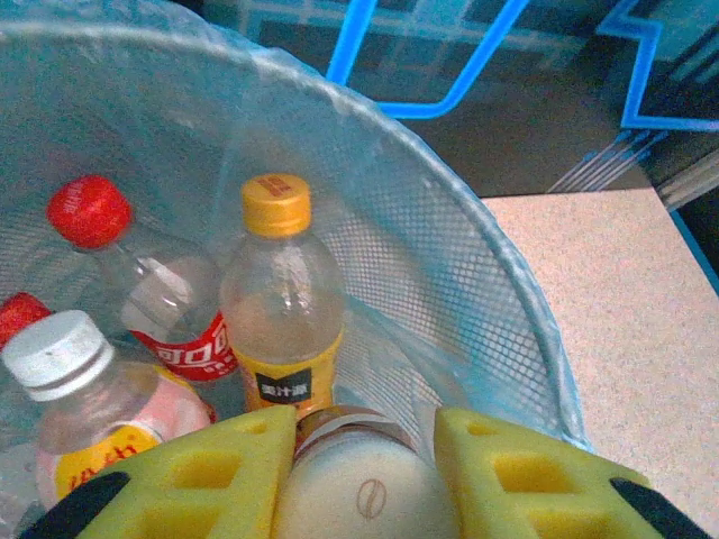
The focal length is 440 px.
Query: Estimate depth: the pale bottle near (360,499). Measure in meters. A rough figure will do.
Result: Around 0.07 m.
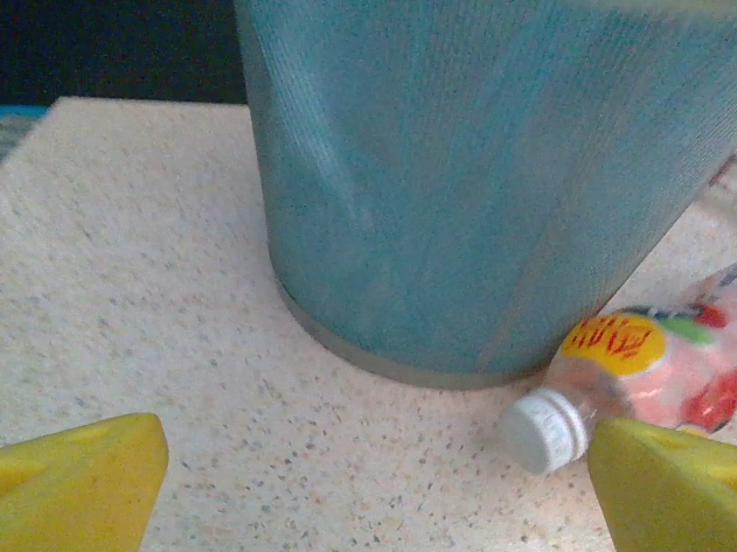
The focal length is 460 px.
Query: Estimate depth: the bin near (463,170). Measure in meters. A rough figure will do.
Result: Around 0.15 m.
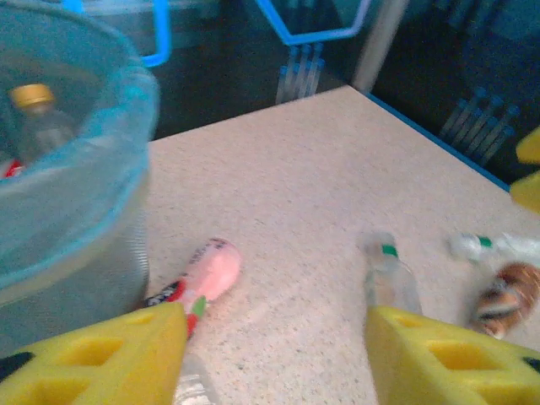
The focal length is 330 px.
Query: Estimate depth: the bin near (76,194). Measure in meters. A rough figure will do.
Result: Around 0.18 m.
